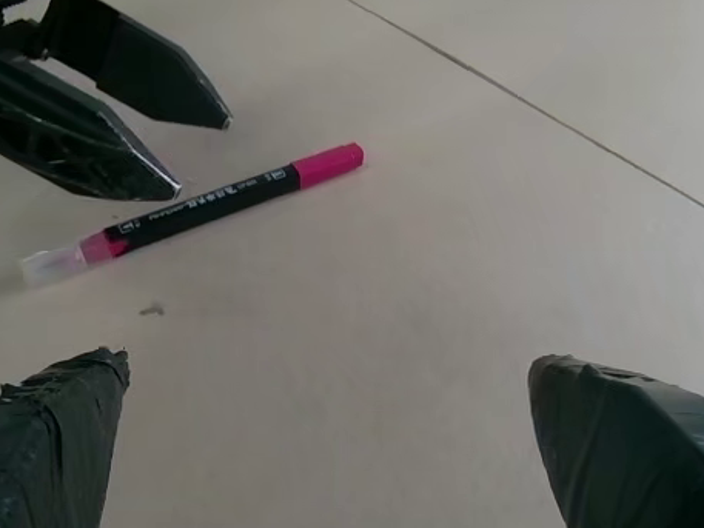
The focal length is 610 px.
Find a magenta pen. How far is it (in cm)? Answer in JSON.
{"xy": [122, 239], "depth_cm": 23.3}
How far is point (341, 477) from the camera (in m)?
0.177
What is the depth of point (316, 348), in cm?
20.7
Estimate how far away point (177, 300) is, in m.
0.222
